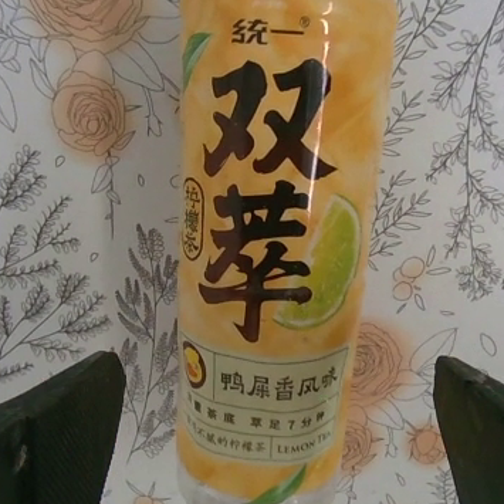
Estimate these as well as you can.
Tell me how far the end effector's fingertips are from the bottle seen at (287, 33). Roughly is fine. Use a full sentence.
The Euclidean distance from the gripper fingertips to the bottle seen at (287, 33) is 8cm.
